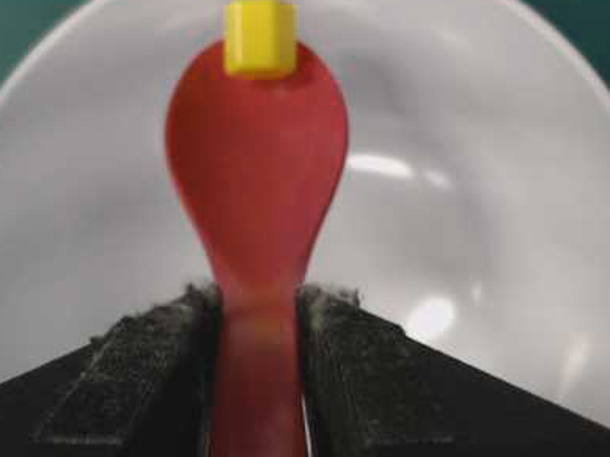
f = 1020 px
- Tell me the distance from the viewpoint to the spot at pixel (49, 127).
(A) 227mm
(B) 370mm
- (A) 227mm
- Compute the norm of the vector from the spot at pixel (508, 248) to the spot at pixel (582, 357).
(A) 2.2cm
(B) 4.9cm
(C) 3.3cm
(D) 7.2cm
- (C) 3.3cm
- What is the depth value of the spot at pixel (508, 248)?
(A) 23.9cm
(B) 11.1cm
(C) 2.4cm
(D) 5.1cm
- (A) 23.9cm
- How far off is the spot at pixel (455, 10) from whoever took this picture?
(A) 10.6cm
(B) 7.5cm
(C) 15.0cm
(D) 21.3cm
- (D) 21.3cm
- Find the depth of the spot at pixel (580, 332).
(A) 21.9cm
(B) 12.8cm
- (A) 21.9cm
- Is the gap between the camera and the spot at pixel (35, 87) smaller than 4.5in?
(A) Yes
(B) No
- (B) No
